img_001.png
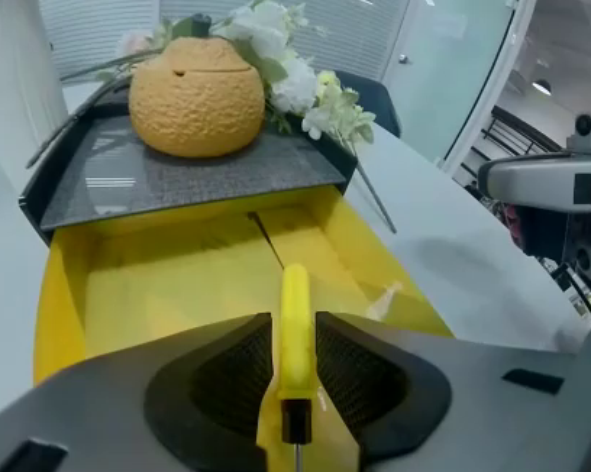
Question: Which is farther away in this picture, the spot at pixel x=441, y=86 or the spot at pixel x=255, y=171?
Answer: The spot at pixel x=441, y=86 is farther.

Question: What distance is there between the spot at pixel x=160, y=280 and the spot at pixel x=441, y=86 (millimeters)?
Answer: Somewhere around 2120mm.

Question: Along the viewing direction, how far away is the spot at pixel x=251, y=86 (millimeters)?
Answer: It's about 119mm away.

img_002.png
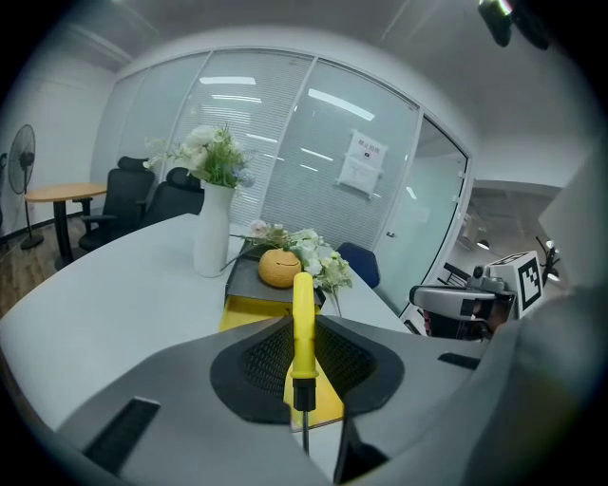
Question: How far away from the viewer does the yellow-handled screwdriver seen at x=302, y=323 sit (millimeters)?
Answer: About 109mm from the camera.

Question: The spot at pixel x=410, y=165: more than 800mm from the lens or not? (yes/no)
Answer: yes

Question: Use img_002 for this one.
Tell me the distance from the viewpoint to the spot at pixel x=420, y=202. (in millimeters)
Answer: I'd say 1631mm.

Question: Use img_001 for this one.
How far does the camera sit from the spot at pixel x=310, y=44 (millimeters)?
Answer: That's 752mm.

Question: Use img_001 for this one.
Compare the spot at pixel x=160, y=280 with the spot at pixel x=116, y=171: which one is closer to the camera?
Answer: The spot at pixel x=116, y=171.

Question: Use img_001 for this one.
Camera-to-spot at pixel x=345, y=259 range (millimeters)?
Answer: Maybe 172mm.

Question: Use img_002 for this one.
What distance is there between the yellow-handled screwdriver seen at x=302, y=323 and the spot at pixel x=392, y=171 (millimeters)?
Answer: approx 1455mm

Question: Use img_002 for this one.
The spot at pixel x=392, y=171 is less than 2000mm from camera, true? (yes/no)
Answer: yes

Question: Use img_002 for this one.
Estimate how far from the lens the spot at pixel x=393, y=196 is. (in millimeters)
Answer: Maybe 1160mm.

